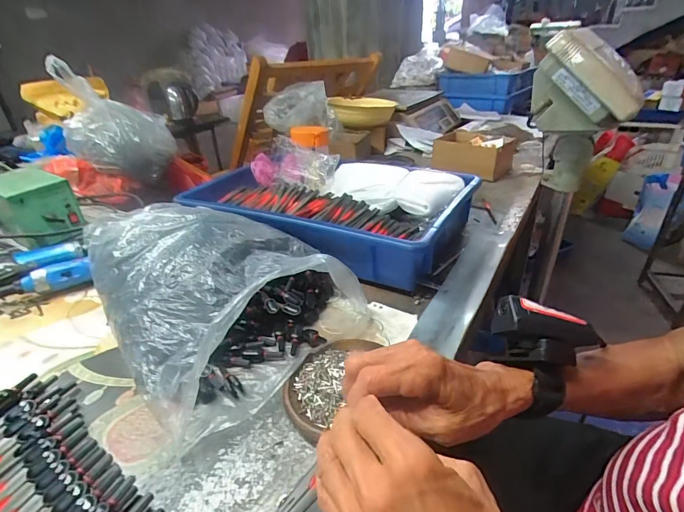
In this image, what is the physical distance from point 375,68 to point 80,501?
1.306 meters

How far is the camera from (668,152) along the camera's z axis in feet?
6.154

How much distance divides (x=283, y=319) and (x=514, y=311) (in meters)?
0.249

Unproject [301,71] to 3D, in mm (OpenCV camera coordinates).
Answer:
(-112, -507, 1071)

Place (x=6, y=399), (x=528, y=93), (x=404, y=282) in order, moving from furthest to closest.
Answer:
(x=528, y=93)
(x=404, y=282)
(x=6, y=399)

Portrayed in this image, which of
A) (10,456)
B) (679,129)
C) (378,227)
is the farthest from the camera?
(679,129)

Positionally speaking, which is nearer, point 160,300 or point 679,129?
point 160,300

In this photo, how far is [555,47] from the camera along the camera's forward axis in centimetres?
54.0

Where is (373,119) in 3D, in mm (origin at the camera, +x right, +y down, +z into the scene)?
(77, -336, 958)

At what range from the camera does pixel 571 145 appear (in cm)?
67.9

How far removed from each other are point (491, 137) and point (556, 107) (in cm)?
25.4

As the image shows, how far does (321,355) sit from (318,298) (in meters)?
0.107

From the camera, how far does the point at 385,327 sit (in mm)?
440

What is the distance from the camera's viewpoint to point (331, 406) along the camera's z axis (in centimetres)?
32.5

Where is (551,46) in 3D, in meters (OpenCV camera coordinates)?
(0.294, -0.294, 0.544)

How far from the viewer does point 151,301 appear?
0.414 m

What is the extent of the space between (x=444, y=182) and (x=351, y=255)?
219 millimetres

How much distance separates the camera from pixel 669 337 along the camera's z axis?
1.059 feet

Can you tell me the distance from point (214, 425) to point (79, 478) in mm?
96

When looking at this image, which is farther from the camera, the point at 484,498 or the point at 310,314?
the point at 310,314

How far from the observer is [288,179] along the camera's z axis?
0.699 meters

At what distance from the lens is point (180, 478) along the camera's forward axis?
0.302m

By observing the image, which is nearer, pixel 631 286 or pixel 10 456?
pixel 10 456
